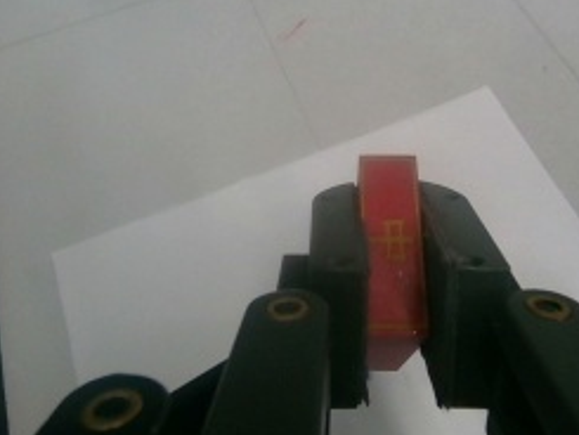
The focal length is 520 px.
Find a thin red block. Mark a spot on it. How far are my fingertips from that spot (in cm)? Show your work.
Where the fingertips would meet: pixel (380, 227), depth ≈ 11.2 cm
Thin red block: pixel (391, 270), depth ≈ 8.8 cm
Forward = object depth - fingertip depth = 8.8 - 11.2 = -2.4 cm
Right of the fingertips ≈ 0.0 cm
Down from the fingertips ≈ 0.6 cm
Straight-line distance = √(forward² + right² + down²) = √((-2.4)² + 0.0² + 0.6²) = 2.5 cm
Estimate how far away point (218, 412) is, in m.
0.05
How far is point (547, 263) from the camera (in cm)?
14.7
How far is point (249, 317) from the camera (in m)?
0.07
